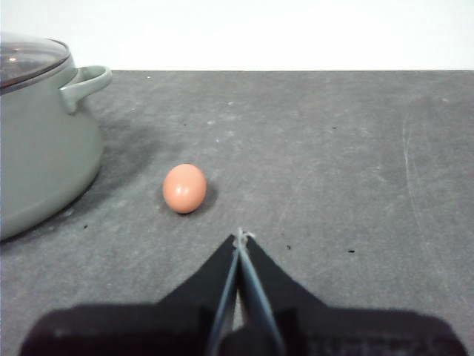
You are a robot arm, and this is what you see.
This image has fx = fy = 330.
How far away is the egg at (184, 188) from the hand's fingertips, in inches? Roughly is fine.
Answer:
About 8 in.
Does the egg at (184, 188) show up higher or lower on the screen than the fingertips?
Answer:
Higher.
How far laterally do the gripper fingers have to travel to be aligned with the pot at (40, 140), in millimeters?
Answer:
173 mm left.
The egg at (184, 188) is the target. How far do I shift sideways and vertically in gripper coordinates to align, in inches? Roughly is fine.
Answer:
2 in left / 2 in down.
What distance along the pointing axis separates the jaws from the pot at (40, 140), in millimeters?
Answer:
About 164 mm.
